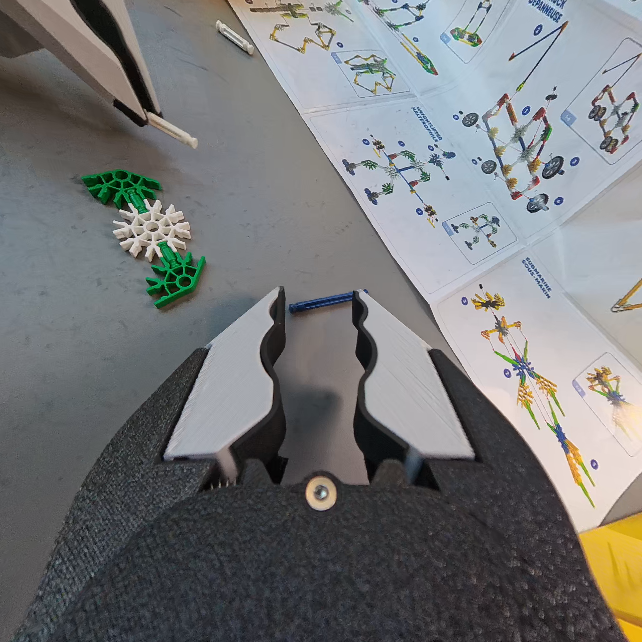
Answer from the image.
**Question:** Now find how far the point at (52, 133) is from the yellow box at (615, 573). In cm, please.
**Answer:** Between the yellow box at (615, 573) and the point at (52, 133), the distance is 38.2 cm.

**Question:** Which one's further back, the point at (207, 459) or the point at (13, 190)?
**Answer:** Of the point at (207, 459) and the point at (13, 190), the one farther from the camera is the point at (13, 190).

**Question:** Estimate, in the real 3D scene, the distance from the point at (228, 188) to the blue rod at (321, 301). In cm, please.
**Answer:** distance from the point at (228, 188) to the blue rod at (321, 301) is roughly 10.1 cm

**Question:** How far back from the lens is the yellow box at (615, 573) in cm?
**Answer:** The yellow box at (615, 573) lies at roughly 13.1 cm from the camera.

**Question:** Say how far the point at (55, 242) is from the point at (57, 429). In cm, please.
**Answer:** Between the point at (55, 242) and the point at (57, 429), the distance is 9.6 cm.

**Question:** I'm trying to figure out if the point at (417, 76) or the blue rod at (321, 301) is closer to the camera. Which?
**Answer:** For the point at (417, 76) versus the blue rod at (321, 301), closer to the camera is the blue rod at (321, 301).

